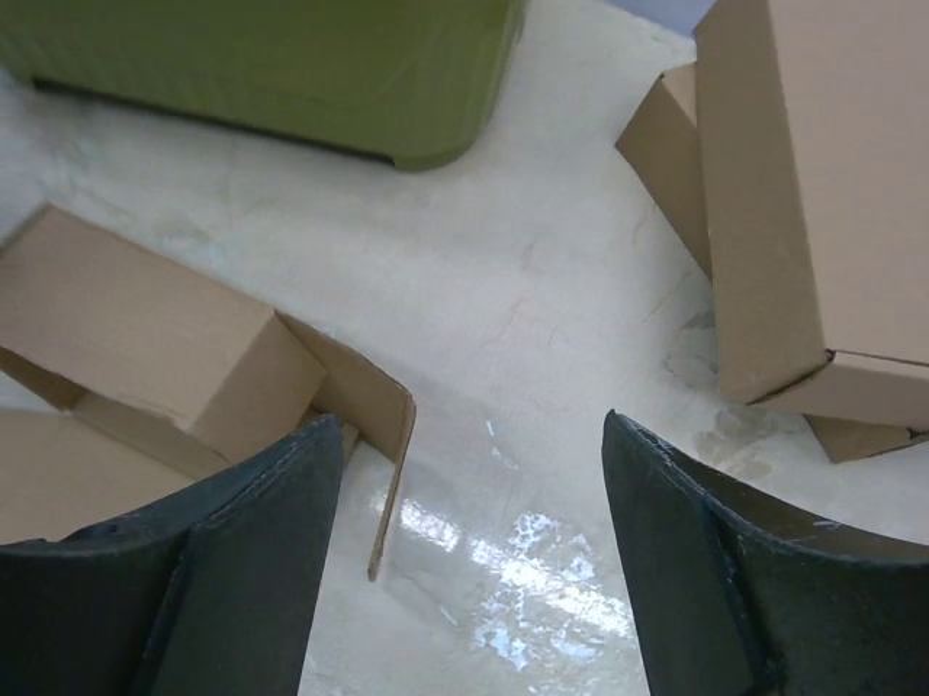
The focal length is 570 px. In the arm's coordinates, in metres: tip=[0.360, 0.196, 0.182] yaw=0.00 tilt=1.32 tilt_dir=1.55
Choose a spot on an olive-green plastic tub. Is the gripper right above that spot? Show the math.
Olive-green plastic tub: pixel (388, 79)
Where the gripper would land: (438, 524)
Error right in the image ~ -0.038 m
Error up in the image ~ 0.207 m
Image right, in the arm's axes = (cos(yaw), sin(yaw)) = (cos(0.00), sin(0.00)) = (1.000, 0.000)
Image up, in the arm's axes = (-sin(yaw), cos(yaw)) = (0.000, 1.000)
Move = error right * image right + error up * image up = -0.038 * (1.000, 0.000) + 0.207 * (0.000, 1.000) = (-0.038, 0.207) m
New position = tip + move = (0.360, 0.196) + (-0.038, 0.207) = (0.322, 0.403) m
Distance to move = sqrt((-0.038)**2 + 0.207**2) = 0.210 m
Lined up (within 0.02 m)? 0.210 >= 0.02, so no
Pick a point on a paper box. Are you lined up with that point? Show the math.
Paper box: pixel (176, 373)
Where the gripper would land: (438, 524)
Error right in the image ~ -0.102 m
Error up in the image ~ 0.034 m
Image right, in the arm's axes = (cos(yaw), sin(yaw)) = (cos(0.00), sin(0.00)) = (1.000, 0.000)
Image up, in the arm's axes = (-sin(yaw), cos(yaw)) = (0.000, 1.000)
Move = error right * image right + error up * image up = -0.102 * (1.000, 0.000) + 0.034 * (0.000, 1.000) = (-0.102, 0.034) m
New position = tip + move = (0.360, 0.196) + (-0.102, 0.034) = (0.258, 0.230) m
Distance to move = sqrt((-0.102)**2 + 0.034**2) = 0.108 m
Lined up (within 0.02 m)? 0.108 >= 0.02, so no
